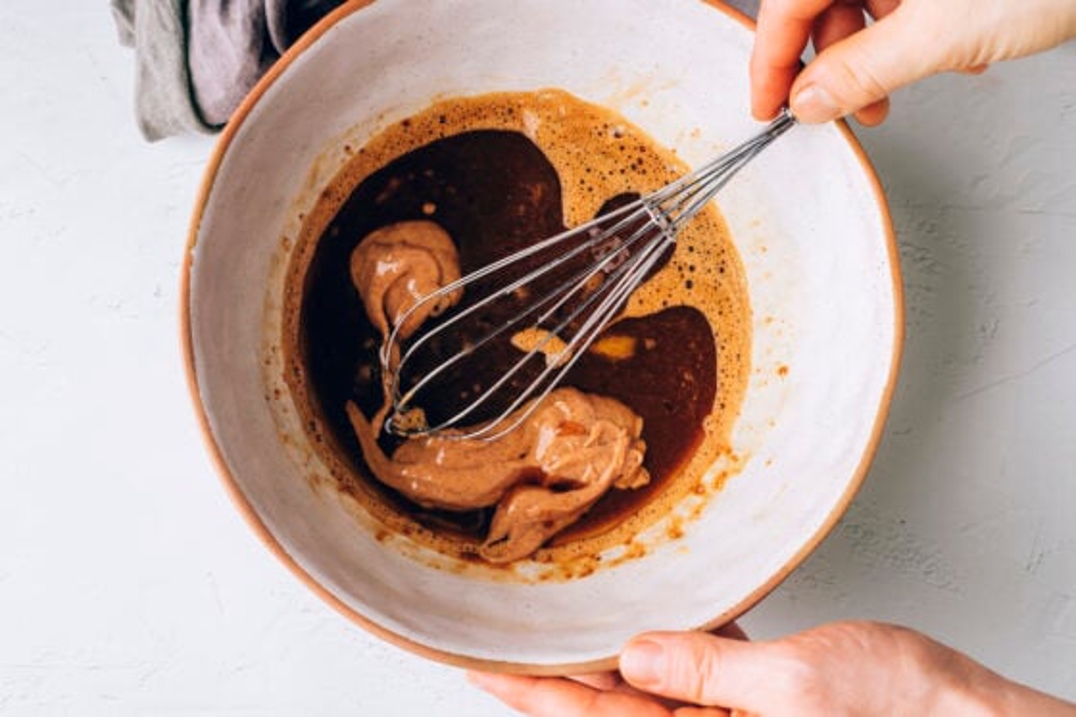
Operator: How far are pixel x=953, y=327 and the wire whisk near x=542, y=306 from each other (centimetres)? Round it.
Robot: Best guess: 15 cm.
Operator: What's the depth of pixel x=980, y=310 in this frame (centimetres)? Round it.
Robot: Around 53 cm.
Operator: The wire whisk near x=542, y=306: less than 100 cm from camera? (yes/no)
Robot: yes
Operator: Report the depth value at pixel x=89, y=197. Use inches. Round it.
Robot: Its depth is about 21 in.
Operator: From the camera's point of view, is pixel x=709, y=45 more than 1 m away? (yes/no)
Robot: no
